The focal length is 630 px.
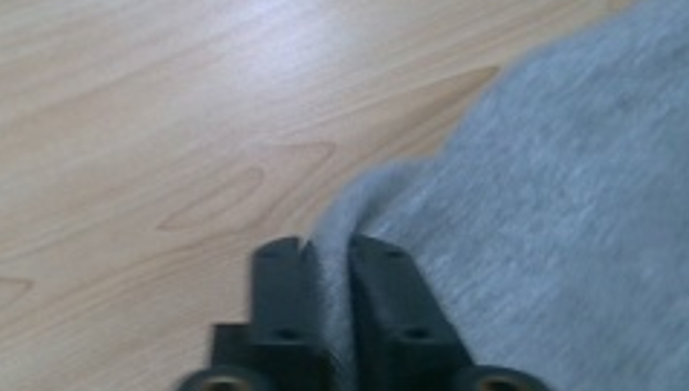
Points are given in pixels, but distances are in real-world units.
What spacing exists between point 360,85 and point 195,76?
5.7 centimetres

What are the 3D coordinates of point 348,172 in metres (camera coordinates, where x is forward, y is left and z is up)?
(0.196, -0.001, 0.007)

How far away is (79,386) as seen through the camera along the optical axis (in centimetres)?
14.2

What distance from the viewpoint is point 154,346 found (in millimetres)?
151

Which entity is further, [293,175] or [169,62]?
[169,62]

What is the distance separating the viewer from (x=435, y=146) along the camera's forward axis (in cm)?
20.8

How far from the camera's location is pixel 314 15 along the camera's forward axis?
0.24 metres

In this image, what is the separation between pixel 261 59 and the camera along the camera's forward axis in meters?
0.23

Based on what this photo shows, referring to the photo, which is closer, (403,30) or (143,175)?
(143,175)

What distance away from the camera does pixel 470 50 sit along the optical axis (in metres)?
0.24

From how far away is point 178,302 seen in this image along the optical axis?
160mm

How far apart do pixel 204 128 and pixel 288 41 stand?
0.173ft

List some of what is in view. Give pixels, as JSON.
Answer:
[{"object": "grey cloth", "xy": [632, 198]}]

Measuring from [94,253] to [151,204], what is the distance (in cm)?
2.3

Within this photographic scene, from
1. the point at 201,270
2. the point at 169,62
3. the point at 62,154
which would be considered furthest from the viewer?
the point at 169,62

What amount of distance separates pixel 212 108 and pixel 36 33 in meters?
0.08

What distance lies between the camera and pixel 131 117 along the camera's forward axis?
0.20 meters

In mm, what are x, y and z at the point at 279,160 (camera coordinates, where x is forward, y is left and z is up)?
(196, 21, 11)
